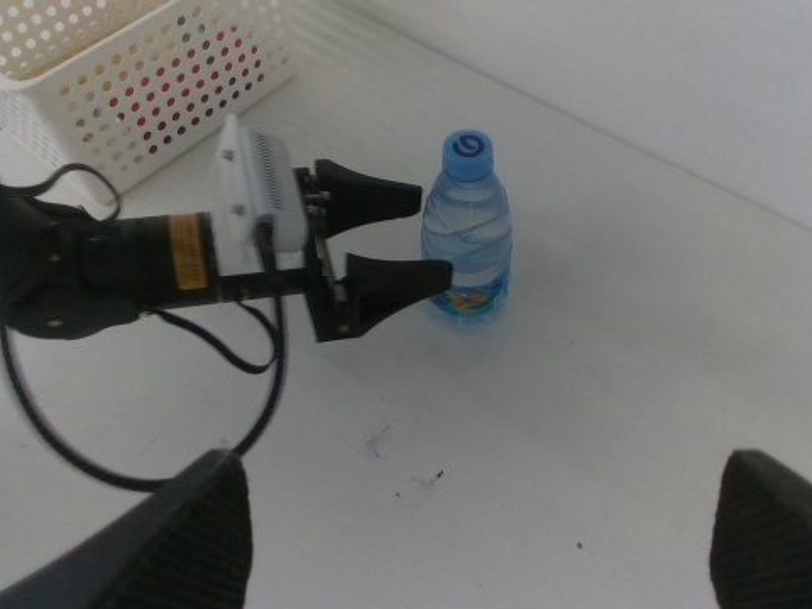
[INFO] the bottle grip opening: 5.9 centimetres
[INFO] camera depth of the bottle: 49.6 centimetres
